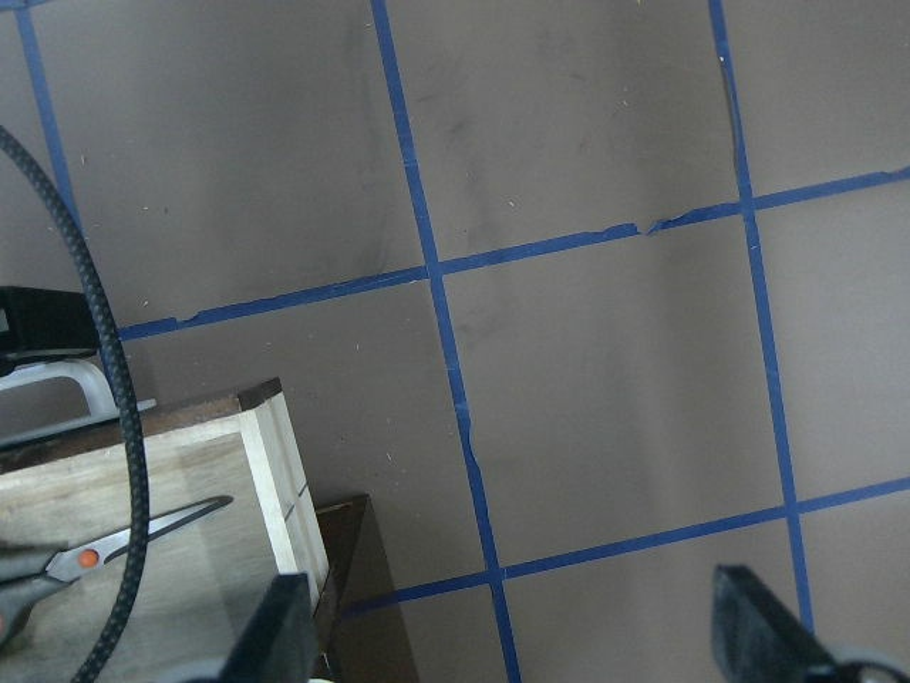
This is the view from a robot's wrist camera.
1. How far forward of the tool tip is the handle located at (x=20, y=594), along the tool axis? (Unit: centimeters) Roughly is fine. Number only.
17
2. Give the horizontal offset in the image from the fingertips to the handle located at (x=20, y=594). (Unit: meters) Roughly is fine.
0.24 to the left
